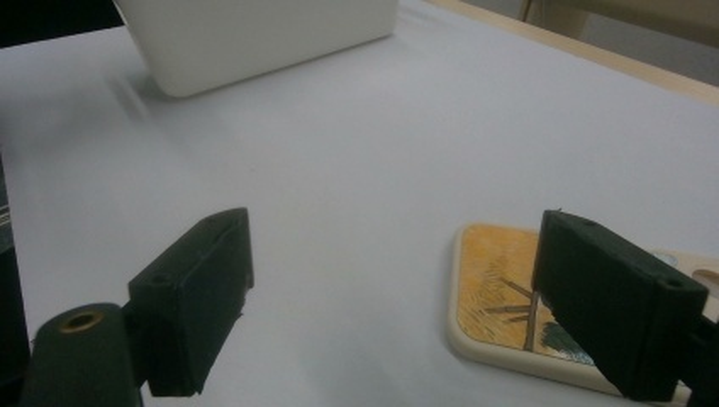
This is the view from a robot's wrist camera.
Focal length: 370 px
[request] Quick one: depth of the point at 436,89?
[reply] 13.5 inches
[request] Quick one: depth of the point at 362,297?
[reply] 7.7 inches
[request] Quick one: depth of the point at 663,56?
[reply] 73.8 inches
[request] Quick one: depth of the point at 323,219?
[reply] 9.2 inches
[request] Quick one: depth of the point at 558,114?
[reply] 12.4 inches
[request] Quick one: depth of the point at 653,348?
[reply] 2.5 inches
